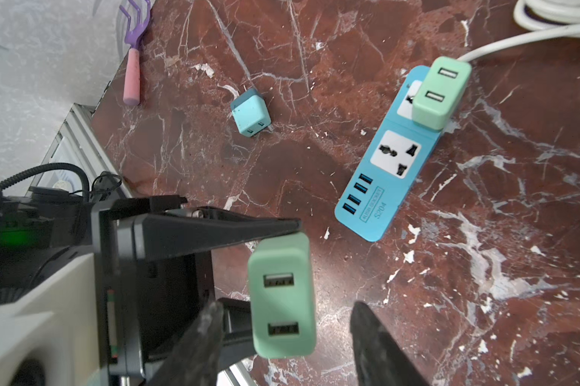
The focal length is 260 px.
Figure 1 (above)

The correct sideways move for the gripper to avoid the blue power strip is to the left.
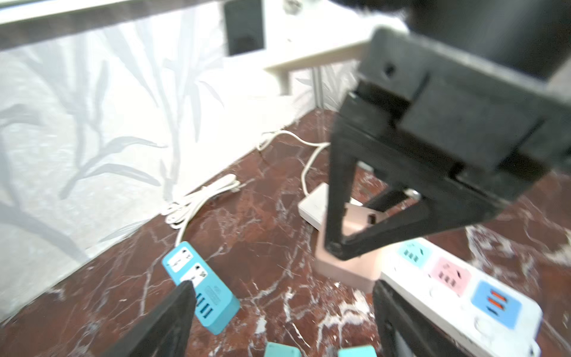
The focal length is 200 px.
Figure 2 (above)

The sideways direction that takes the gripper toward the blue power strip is left.
